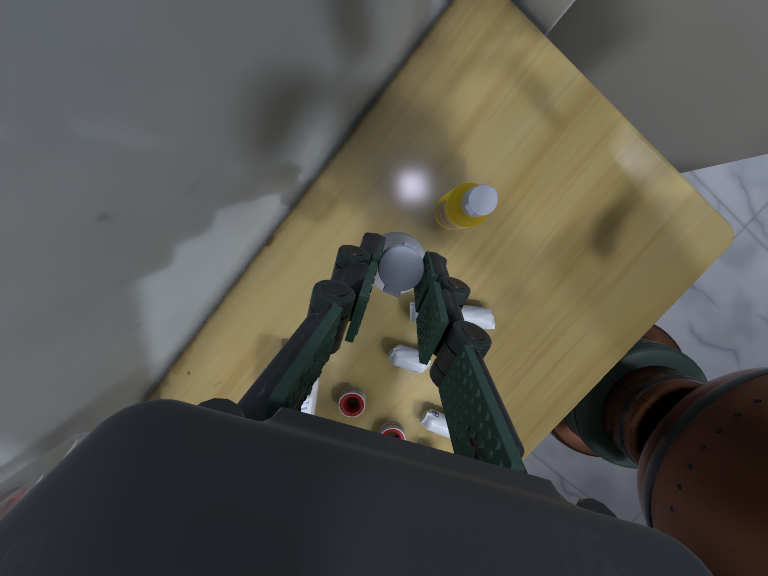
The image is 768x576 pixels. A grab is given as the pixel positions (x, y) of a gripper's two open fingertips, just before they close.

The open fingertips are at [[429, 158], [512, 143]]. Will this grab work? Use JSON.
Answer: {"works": false, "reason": "misses"}

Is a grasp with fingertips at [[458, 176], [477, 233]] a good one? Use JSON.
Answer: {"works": true}

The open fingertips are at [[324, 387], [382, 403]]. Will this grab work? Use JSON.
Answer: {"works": true}

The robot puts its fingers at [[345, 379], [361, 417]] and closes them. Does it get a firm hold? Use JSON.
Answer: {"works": true}

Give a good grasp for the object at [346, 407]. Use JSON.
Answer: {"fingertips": [[331, 396], [373, 401]]}

